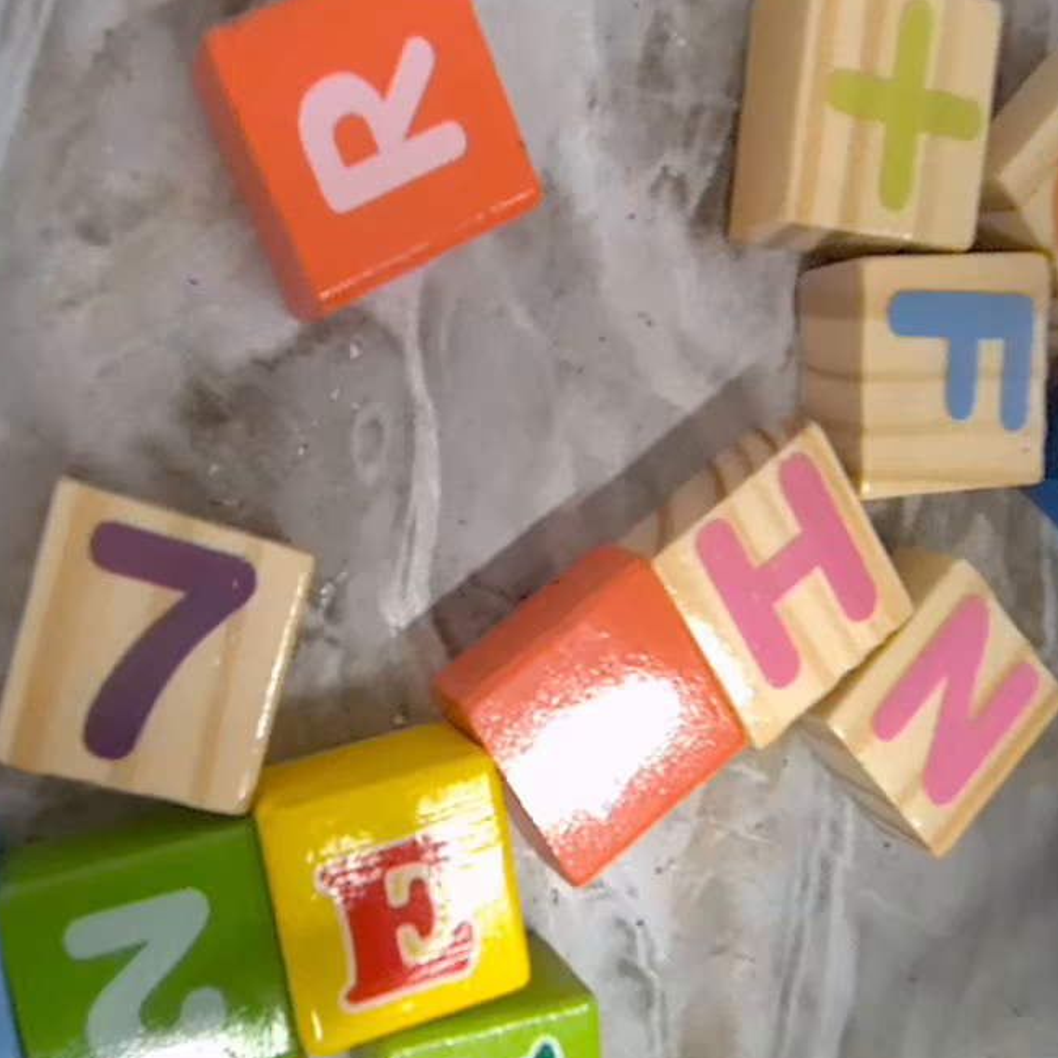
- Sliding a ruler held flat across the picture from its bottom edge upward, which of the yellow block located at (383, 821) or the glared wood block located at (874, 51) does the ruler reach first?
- The yellow block.
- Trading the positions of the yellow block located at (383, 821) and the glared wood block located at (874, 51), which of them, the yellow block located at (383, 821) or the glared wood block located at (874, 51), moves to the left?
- The glared wood block.
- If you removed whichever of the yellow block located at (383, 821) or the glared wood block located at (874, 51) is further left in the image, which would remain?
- The glared wood block.
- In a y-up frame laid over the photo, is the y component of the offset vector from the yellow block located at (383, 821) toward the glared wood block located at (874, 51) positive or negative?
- Positive.
